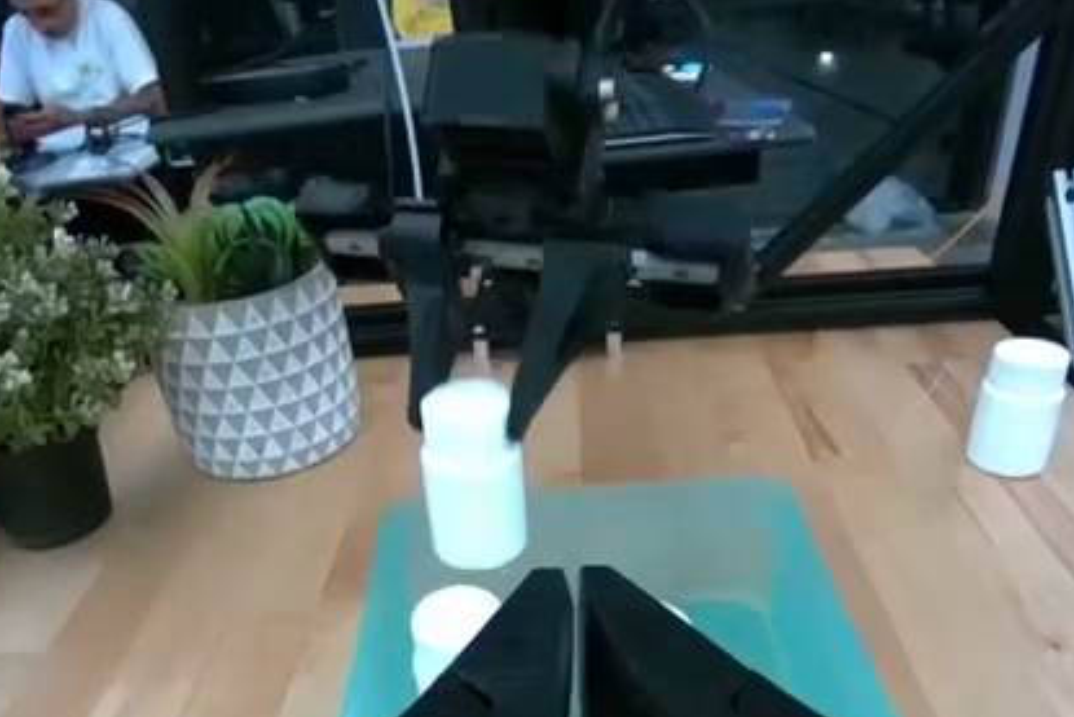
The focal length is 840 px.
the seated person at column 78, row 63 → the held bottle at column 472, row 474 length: 2.95m
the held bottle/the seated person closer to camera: the held bottle
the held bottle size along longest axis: 0.08m
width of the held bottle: 0.04m
